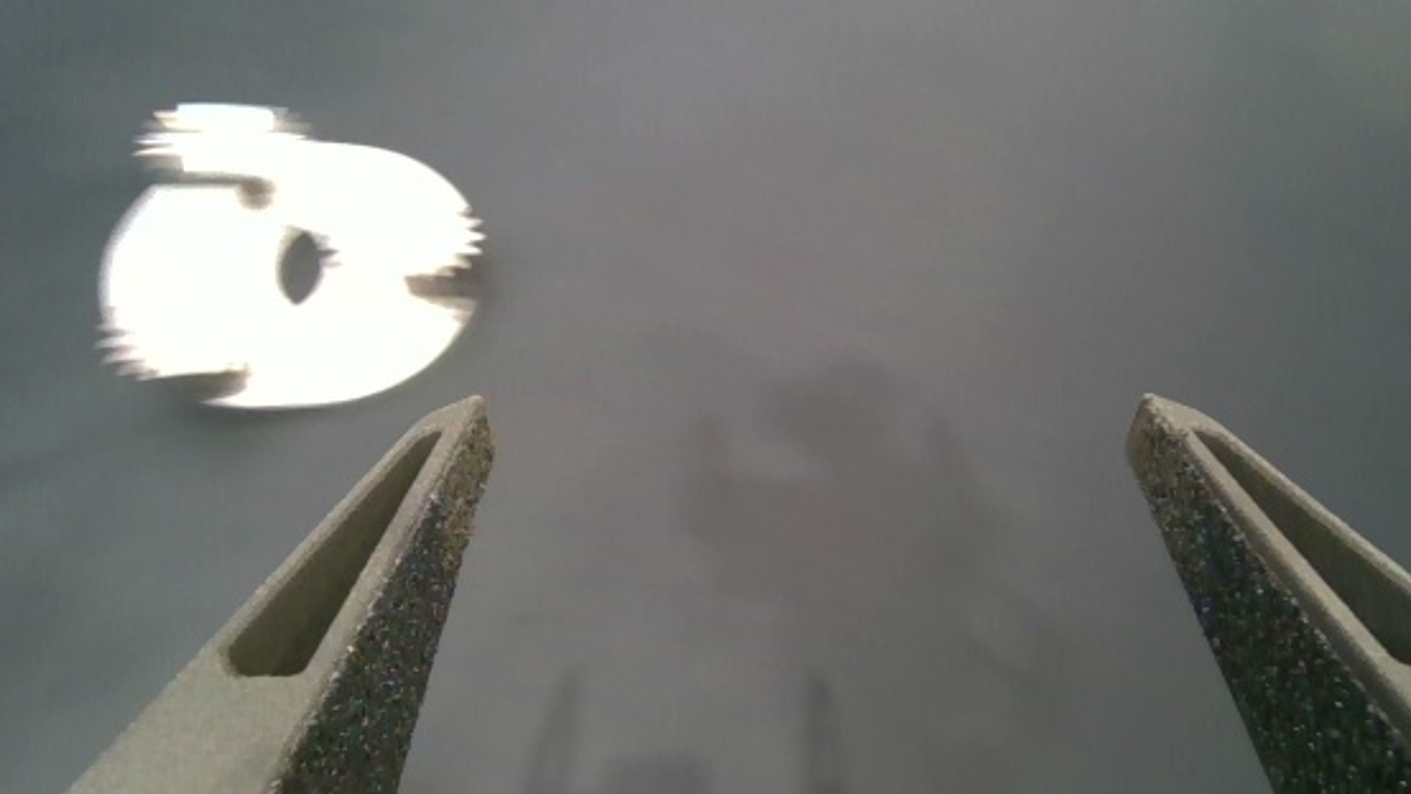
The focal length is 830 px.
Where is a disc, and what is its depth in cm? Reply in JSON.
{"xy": [241, 282], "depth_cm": 38.2}
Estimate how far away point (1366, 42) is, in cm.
51.2
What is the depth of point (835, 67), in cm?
46.2
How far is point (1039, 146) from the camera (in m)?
0.459
